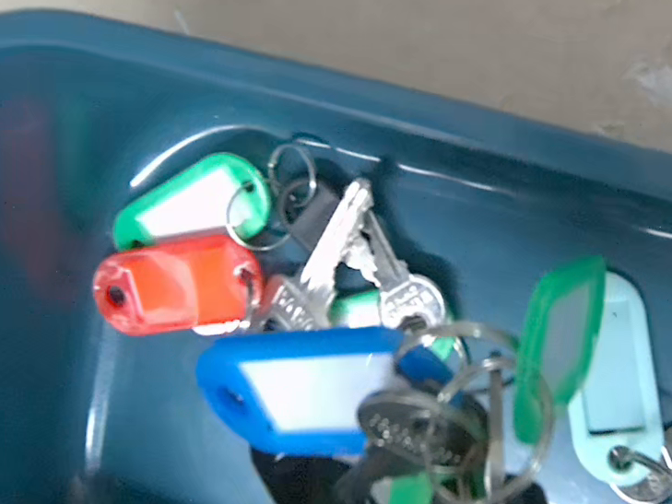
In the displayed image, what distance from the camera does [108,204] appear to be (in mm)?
189

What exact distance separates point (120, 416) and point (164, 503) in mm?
26

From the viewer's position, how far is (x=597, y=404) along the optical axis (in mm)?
151

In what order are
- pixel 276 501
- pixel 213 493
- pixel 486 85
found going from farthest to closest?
1. pixel 213 493
2. pixel 276 501
3. pixel 486 85

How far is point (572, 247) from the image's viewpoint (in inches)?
5.87

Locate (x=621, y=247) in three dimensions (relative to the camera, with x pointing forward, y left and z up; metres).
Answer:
(0.145, -0.071, 0.001)

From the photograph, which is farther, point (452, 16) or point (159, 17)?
point (159, 17)

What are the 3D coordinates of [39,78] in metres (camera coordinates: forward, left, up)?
(0.137, 0.056, 0.033)

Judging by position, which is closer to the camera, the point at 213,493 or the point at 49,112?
the point at 49,112

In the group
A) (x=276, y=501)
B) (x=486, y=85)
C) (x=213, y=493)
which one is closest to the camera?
(x=486, y=85)

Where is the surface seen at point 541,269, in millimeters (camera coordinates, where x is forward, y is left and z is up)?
(153, -53, -4)

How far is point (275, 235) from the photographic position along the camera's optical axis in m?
0.176

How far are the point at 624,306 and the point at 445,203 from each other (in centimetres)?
5.1

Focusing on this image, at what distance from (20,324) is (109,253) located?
26mm

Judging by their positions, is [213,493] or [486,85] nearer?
[486,85]

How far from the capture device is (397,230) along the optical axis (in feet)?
0.543

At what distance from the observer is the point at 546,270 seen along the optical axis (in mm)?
153

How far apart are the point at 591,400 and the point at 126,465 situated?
13.5 cm

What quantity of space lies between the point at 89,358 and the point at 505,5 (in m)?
0.147

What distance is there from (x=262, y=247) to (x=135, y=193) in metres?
0.041

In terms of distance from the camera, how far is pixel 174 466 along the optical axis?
0.664ft

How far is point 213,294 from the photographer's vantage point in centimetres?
18.0

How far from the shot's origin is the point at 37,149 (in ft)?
0.531
